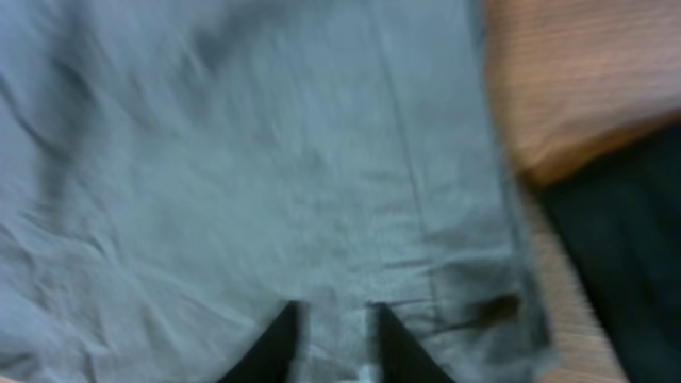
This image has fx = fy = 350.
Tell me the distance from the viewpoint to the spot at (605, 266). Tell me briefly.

Seen from the camera, the spot at (605, 266) lies at a depth of 11.8 centimetres.

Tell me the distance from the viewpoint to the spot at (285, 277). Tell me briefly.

Seen from the camera, the spot at (285, 277) lies at a depth of 17.8 centimetres.

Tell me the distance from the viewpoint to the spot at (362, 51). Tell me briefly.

Seen from the camera, the spot at (362, 51) lies at a depth of 12.3 centimetres.

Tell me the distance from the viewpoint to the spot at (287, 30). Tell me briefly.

Seen from the camera, the spot at (287, 30) lies at a depth of 12.9 centimetres.

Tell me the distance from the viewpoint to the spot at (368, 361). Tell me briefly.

Seen from the camera, the spot at (368, 361) lies at a depth of 18.2 centimetres.

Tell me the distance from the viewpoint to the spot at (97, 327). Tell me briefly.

Seen from the camera, the spot at (97, 327) lies at a depth of 25.0 centimetres.

